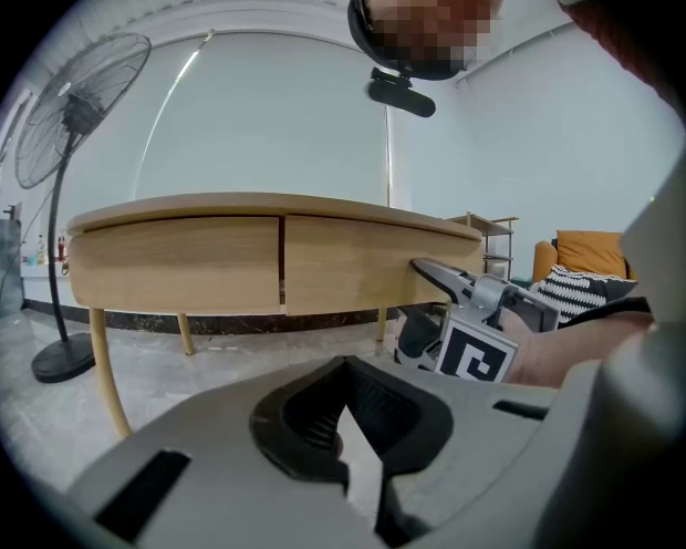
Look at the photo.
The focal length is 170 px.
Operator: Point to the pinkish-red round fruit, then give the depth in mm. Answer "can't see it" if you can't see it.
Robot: can't see it
